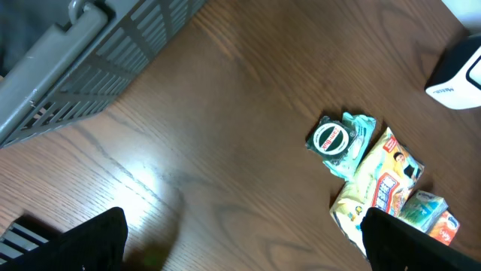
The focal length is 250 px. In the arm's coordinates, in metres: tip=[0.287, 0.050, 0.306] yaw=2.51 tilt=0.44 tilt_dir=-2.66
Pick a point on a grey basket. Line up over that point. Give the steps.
Grey basket: pixel (50, 93)
Where the gripper would land: (201, 143)
Error right in the image ≈ -0.095 m
Error up in the image ≈ 0.053 m
Image right, in the arm's axes = (cos(yaw), sin(yaw)) = (cos(2.51), sin(2.51)) = (-0.807, 0.590)
Image up, in the arm's axes = (-sin(yaw), cos(yaw)) = (-0.590, -0.807)
Move = error right * image right + error up * image up = -0.095 * (-0.807, 0.590) + 0.053 * (-0.590, -0.807) = (0.045, -0.099) m
Goal = tip + move = (0.287, 0.050) + (0.045, -0.099) = (0.332, -0.049) m
Length of the move = sqrt(0.045^2 + (-0.099)^2) = 0.109 m
Lined up before moving (within 0.02 m)? 0.109 >= 0.02, so no
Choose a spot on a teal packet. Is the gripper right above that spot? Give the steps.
Teal packet: pixel (359, 123)
Where the gripper would land: (201, 143)
Error right in the image ≈ 0.268 m
Error up in the image ≈ 0.037 m
Image right, in the arm's axes = (cos(yaw), sin(yaw)) = (cos(2.51), sin(2.51)) = (-0.807, 0.590)
Image up, in the arm's axes = (-sin(yaw), cos(yaw)) = (-0.590, -0.807)
Move = error right * image right + error up * image up = 0.268 * (-0.807, 0.590) + 0.037 * (-0.590, -0.807) = (-0.238, 0.128) m
Goal = tip + move = (0.287, 0.050) + (-0.238, 0.128) = (0.049, 0.178) m
Length of the move = sqrt((-0.238)^2 + 0.128^2) = 0.270 m
Lined up (within 0.02 m)? 0.270 >= 0.02, so no
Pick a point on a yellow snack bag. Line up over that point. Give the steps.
Yellow snack bag: pixel (388, 173)
Where the gripper would land: (201, 143)
Error right in the image ≈ 0.329 m
Error up in the image ≈ -0.052 m
Image right, in the arm's axes = (cos(yaw), sin(yaw)) = (cos(2.51), sin(2.51)) = (-0.807, 0.590)
Image up, in the arm's axes = (-sin(yaw), cos(yaw)) = (-0.590, -0.807)
Move = error right * image right + error up * image up = 0.329 * (-0.807, 0.590) + (-0.052) * (-0.590, -0.807) = (-0.235, 0.236) m
Goal = tip + move = (0.287, 0.050) + (-0.235, 0.236) = (0.052, 0.286) m
Length of the move = sqrt((-0.235)^2 + 0.236^2) = 0.333 m
Lined up before moving (within 0.02 m)? 0.333 >= 0.02, so no
